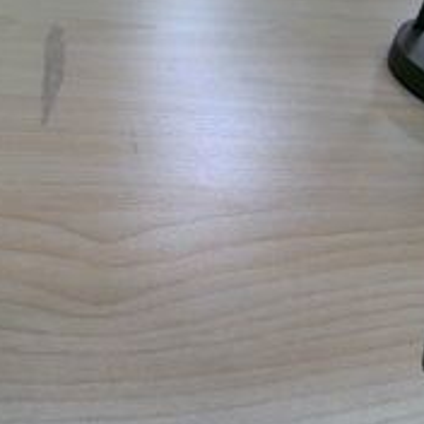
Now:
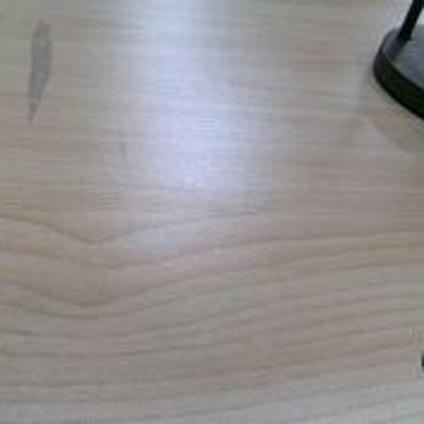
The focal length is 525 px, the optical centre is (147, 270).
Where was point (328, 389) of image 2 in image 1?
[342, 385]
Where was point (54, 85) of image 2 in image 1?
[67, 87]
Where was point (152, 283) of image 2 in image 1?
[165, 281]
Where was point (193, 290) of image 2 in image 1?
[206, 288]
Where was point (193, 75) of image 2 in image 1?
[206, 74]
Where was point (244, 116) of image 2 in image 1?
[257, 114]
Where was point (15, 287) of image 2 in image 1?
[29, 287]
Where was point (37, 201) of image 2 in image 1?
[50, 202]
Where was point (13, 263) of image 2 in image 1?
[26, 264]
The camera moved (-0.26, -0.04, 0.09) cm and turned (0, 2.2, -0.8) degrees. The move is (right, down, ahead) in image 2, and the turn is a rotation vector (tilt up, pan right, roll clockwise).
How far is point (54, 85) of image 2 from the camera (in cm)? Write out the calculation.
Same point in image 1: (67, 87)
Lens distortion: small
With the camera's turn undone = (67, 87) rotated by (0, -2.2, 0.8) degrees = (49, 85)
Parallax in x = 49 - 54 = -5 px, too small to triangulate
Depth ≈ 22.7 cm
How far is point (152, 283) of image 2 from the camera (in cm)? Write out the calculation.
Same point in image 1: (165, 281)
Lens distortion: small
With the camera's turn undone = (165, 281) rotated by (0, -2.2, 0.8) degrees = (145, 281)
Parallax in x = 145 - 152 = -7 px, too small to triangulate
Depth ≈ 15.7 cm
